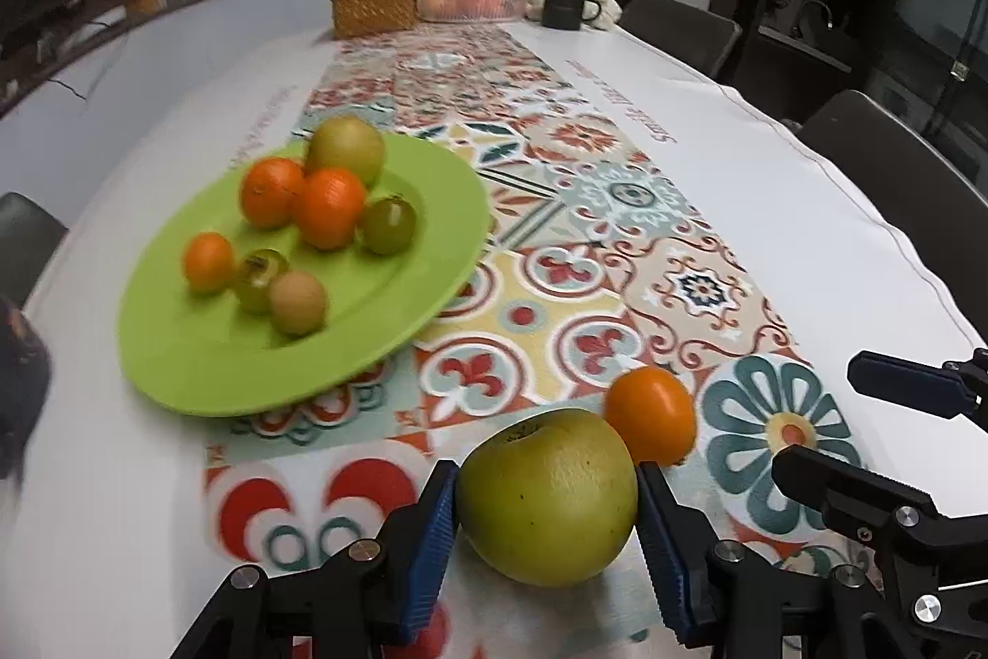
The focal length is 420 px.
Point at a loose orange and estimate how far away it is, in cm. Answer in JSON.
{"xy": [651, 412], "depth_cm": 13.5}
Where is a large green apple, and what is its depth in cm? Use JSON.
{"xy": [548, 502], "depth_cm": 9.3}
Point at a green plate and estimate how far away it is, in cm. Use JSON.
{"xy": [207, 378], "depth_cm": 13.1}
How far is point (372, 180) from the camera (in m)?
0.22
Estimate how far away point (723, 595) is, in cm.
6.8
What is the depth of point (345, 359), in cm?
14.1
